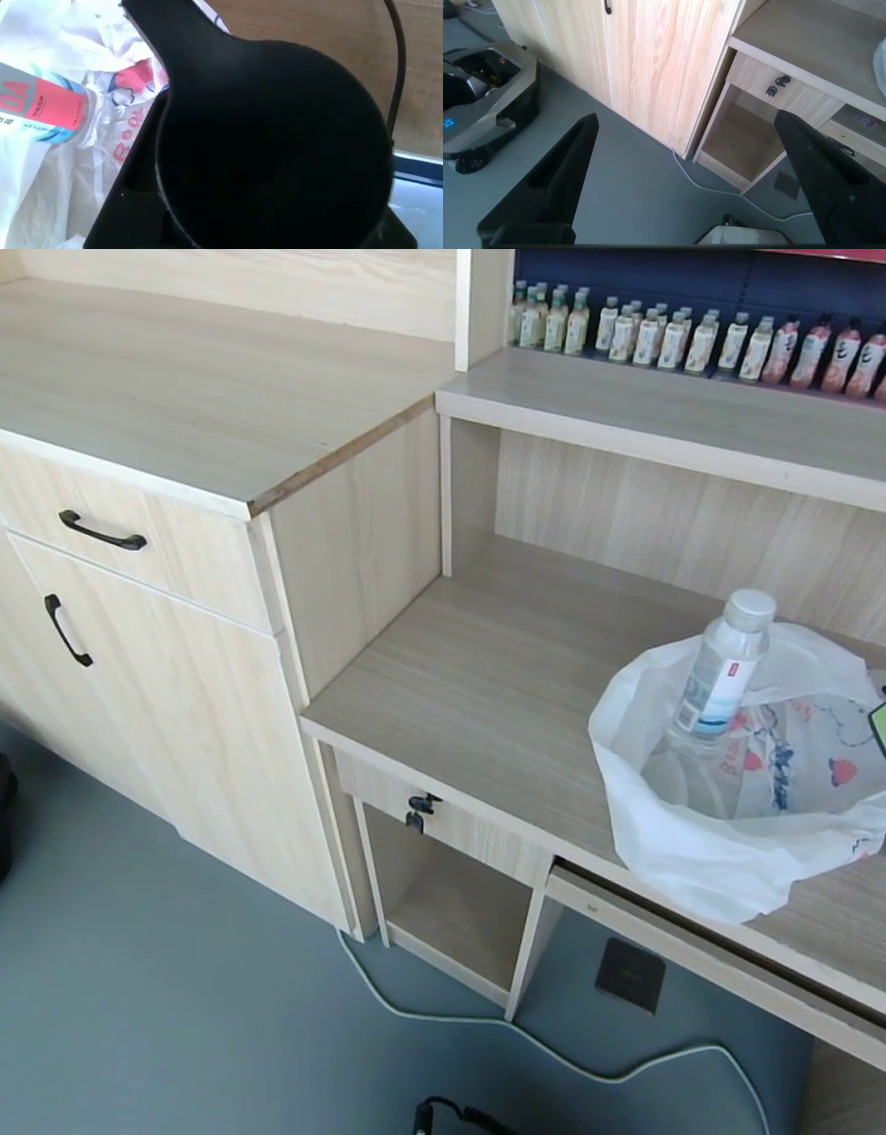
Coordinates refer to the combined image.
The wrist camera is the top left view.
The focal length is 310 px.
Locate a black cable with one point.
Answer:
(401, 50)

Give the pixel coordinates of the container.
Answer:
[275,152]

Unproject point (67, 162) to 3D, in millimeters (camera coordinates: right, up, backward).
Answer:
(-148, -37, -286)

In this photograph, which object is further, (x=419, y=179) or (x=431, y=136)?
(x=431, y=136)

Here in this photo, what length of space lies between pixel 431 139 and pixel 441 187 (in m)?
0.076

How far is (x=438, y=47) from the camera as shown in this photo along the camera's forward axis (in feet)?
0.767

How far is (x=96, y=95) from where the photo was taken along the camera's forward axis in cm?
29.9

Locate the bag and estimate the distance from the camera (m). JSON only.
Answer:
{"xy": [20, 199], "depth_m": 0.291}

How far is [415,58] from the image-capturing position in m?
0.235

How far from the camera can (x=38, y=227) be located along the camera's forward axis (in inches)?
11.49

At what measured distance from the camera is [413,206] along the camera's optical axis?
164mm

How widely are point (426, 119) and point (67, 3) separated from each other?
277mm

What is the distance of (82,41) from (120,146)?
104 millimetres

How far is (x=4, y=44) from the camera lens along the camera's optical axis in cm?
22.9

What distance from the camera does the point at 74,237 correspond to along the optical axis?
0.274m

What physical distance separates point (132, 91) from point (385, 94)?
216 mm

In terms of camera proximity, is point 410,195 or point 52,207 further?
point 52,207

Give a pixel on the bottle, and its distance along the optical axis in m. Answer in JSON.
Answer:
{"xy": [1, 100], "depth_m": 0.178}

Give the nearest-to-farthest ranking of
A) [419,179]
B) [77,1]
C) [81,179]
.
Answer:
[419,179]
[77,1]
[81,179]

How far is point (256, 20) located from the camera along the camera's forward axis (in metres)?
0.273

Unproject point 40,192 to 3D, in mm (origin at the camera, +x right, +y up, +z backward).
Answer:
(-178, -68, -291)
